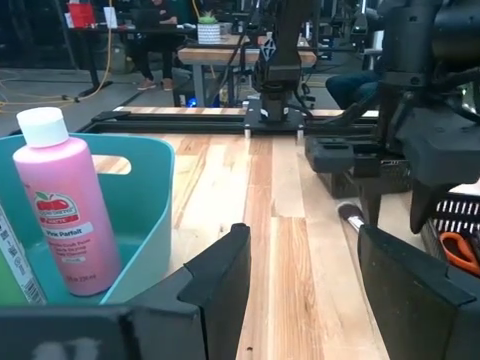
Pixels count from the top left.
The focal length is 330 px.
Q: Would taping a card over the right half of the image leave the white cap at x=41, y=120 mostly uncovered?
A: yes
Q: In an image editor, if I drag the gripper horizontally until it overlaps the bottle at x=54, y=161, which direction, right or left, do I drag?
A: left
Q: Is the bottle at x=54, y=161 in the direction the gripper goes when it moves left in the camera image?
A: yes
